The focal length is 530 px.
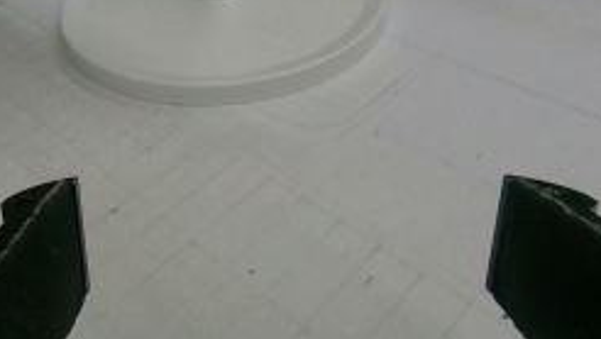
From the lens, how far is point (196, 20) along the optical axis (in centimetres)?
31.9

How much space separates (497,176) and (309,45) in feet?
0.40

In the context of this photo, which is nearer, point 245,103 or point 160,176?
point 160,176

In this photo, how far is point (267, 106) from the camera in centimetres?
27.7

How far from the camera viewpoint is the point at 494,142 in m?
0.26

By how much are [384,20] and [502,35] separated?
66mm

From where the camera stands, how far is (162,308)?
191mm

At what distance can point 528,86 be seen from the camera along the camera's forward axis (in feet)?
0.95

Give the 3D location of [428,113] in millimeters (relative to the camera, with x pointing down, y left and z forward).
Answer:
(-27, -62, 273)

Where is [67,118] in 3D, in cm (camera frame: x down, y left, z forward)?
(-2.7, 12.3, 26.8)

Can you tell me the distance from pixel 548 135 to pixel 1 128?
0.27 metres

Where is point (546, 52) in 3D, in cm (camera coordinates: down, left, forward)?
(-6.4, -13.2, 31.1)

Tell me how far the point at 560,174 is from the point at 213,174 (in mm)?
151

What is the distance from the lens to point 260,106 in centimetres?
27.7

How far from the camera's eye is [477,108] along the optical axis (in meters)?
0.28

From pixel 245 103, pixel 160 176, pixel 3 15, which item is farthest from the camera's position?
pixel 3 15

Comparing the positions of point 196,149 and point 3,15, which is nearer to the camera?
point 196,149

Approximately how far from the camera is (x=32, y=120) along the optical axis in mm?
267

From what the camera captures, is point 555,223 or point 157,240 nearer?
point 555,223

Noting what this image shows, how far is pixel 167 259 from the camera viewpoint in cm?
20.6

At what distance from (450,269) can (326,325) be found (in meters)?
0.05

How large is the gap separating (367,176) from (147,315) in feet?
0.37

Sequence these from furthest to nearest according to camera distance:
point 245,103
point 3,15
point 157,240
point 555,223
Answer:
point 3,15 > point 245,103 > point 157,240 > point 555,223
